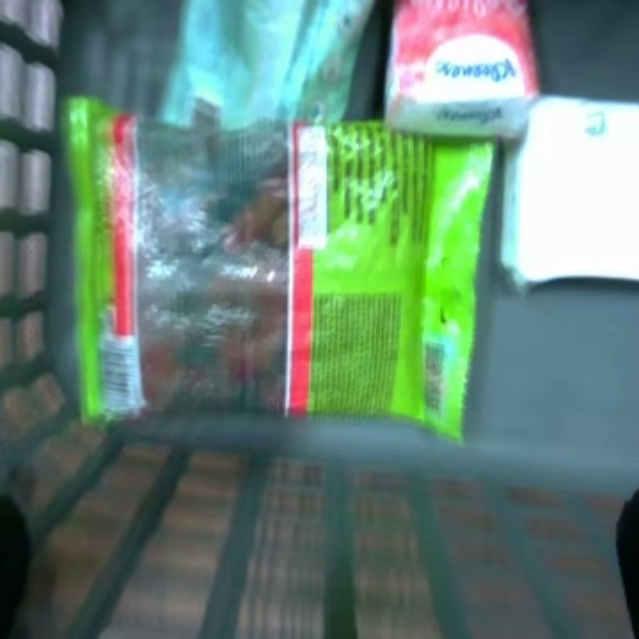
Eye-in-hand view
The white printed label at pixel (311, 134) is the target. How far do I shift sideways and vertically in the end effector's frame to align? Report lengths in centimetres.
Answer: The sideways and vertical offset from the gripper's axis to the white printed label at pixel (311, 134) is 0.6 centimetres to the left and 3.7 centimetres up.
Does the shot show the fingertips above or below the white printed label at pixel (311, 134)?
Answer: The fingertips appear below the white printed label at pixel (311, 134) in the shot.
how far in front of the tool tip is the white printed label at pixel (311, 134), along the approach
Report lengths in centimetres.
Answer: Ignoring sideways offset, the white printed label at pixel (311, 134) is ahead of the fingertips along the gripper's pointing direction by 17.5 centimetres.
